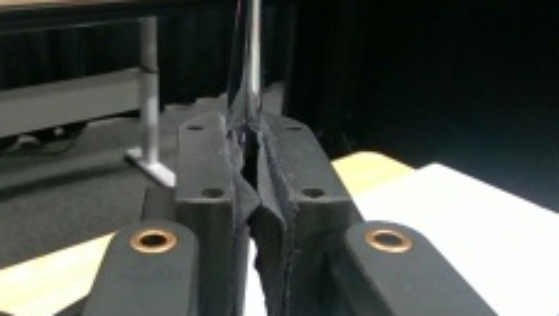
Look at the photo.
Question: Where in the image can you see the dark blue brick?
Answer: not in the image

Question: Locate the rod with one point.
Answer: [248, 45]

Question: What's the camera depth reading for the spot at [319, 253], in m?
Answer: 0.09 metres

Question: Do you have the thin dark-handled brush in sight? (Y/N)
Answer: N

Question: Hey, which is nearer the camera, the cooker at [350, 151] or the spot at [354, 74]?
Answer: not in view

